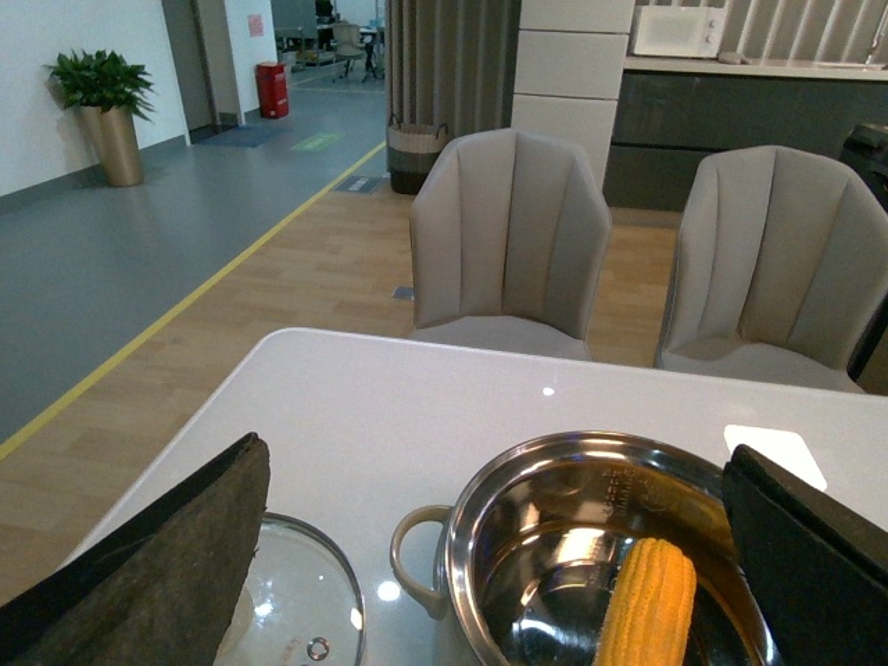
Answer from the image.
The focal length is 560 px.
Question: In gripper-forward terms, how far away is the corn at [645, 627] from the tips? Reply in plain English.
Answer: 9.8 centimeters along the approach axis.

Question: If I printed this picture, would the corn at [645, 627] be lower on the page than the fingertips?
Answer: Yes.

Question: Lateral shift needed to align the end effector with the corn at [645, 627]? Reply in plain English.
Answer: Estimate: 9.9 centimeters to the right.

